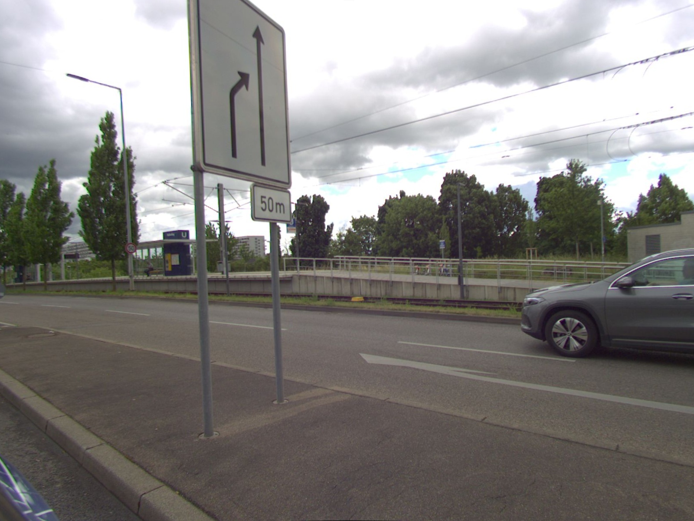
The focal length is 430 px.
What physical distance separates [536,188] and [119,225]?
1513 inches

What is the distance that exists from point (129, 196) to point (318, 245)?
3277 centimetres

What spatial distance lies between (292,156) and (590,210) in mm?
35729

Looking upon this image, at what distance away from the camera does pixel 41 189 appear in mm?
32631

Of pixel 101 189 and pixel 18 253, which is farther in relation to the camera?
pixel 18 253

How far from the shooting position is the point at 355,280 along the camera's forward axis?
70.4 feet

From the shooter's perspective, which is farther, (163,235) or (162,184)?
(163,235)

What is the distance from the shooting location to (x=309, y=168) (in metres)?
4.31

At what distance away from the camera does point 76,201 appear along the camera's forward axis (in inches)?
1014

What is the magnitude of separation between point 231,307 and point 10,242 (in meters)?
30.0

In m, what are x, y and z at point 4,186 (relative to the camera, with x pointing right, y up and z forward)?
(-31.42, 6.63, 40.02)

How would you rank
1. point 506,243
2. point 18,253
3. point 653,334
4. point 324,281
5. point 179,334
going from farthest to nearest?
point 506,243 > point 18,253 > point 324,281 > point 179,334 > point 653,334

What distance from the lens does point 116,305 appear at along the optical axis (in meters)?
18.0

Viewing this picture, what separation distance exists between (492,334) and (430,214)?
3712 cm

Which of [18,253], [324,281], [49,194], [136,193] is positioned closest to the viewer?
[324,281]

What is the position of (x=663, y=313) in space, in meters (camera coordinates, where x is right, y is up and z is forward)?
(4.43, -0.72, 6.00)

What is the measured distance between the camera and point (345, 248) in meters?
44.0

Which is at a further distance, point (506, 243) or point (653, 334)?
point (506, 243)

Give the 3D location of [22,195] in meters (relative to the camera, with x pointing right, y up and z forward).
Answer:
(-27.35, 5.36, 36.82)

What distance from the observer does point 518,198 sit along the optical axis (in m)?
46.4

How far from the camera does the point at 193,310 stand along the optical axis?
1526 cm

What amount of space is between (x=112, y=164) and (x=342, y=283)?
51.7ft

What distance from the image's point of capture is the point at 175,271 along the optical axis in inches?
1375
